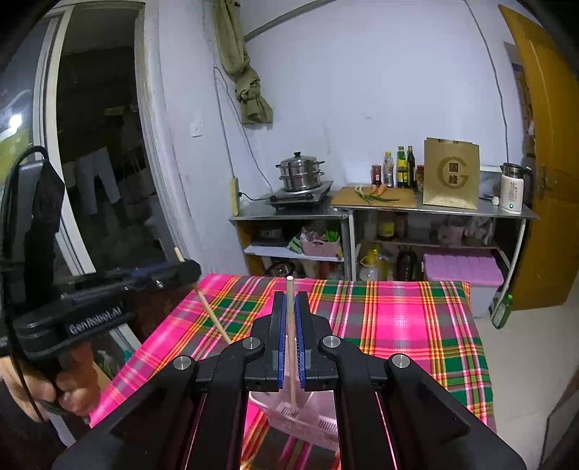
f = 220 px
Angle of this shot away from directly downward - 67 degrees
